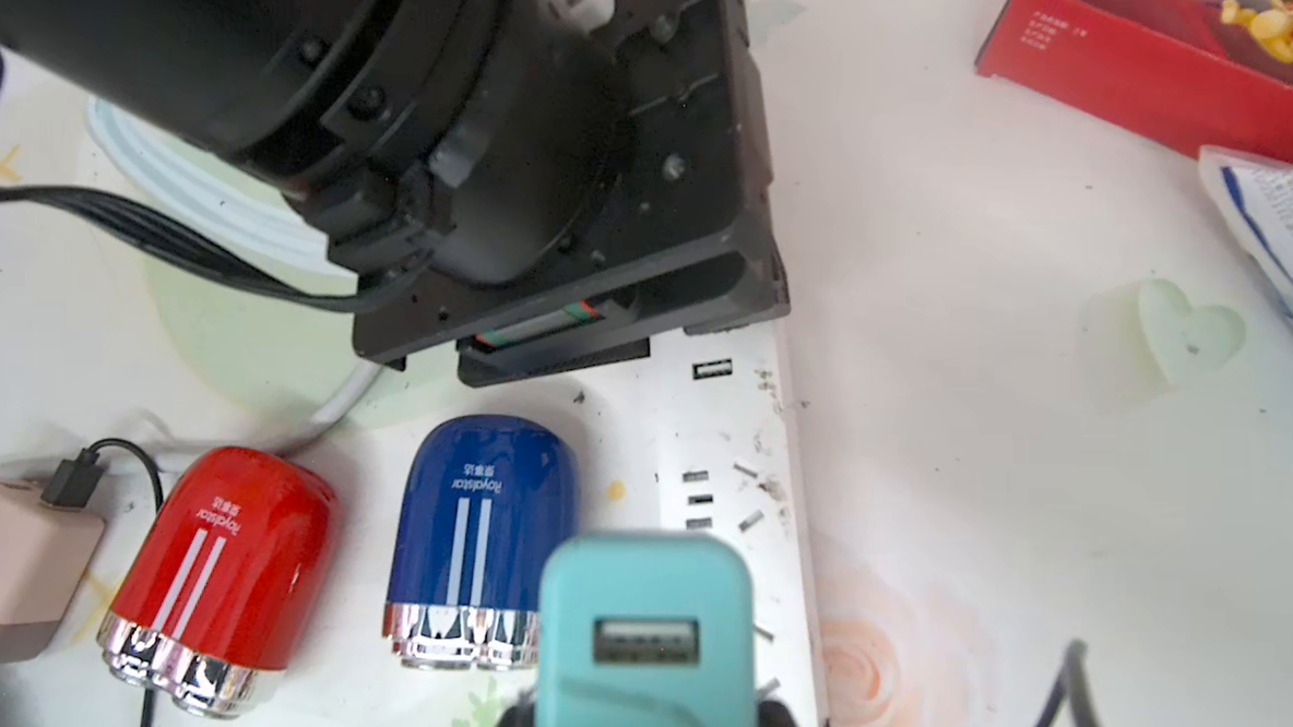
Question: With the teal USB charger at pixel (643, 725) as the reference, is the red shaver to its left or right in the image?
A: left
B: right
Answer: A: left

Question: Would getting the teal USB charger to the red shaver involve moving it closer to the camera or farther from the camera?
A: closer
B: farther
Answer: B: farther

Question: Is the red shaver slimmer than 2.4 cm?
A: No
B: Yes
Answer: A: No

